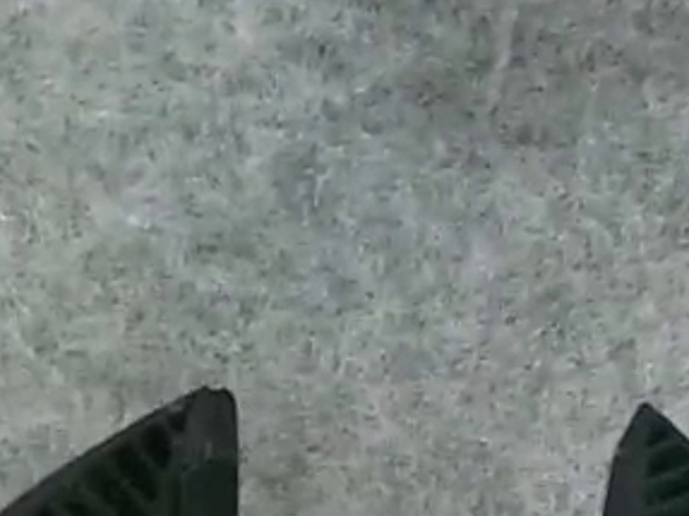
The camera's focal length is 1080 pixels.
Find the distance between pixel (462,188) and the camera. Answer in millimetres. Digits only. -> 189
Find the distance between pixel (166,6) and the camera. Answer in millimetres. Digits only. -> 177
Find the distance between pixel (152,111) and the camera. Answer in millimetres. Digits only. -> 181
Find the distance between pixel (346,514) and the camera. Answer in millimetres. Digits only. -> 206
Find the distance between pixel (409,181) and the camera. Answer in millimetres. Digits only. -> 188
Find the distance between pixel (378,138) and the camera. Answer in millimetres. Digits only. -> 186
